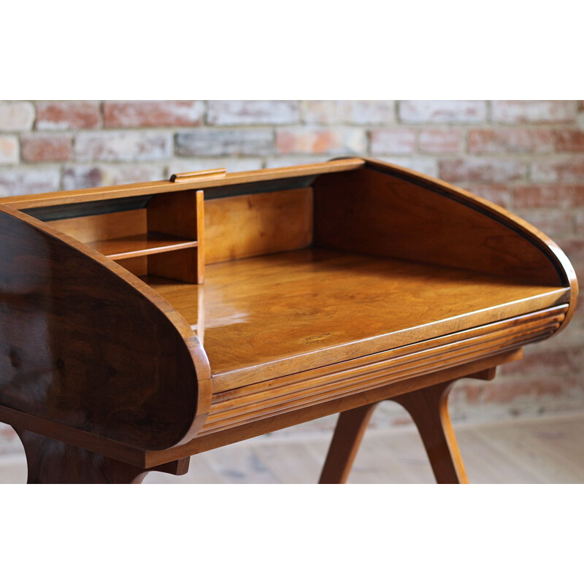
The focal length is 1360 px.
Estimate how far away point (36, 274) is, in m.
2.222
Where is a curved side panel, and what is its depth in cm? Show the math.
Pixel: (433, 227)
Opposite edges: (315, 192), (571, 269)
Size in pixels = √((571 − 315)² + (269 − 192)²) = 267 px
Real size ≈ 55.9 cm
Distance from the camera = focal length × real size ÷ size in pixels = 1360 × 55.9 ÷ 267 = 284.7 cm
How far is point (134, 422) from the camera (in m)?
2.134
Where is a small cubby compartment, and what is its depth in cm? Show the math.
Pixel: (139, 231)
Opposite edges: (27, 209), (202, 243)
Size in pixels = √((202 − 27)² + (243 − 209)²) = 178 px
Real size ≈ 34.5 cm
Distance from the camera = focal length × real size ÷ size in pixels = 1360 × 34.5 ÷ 178 = 263.6 cm
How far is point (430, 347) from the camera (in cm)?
239.2
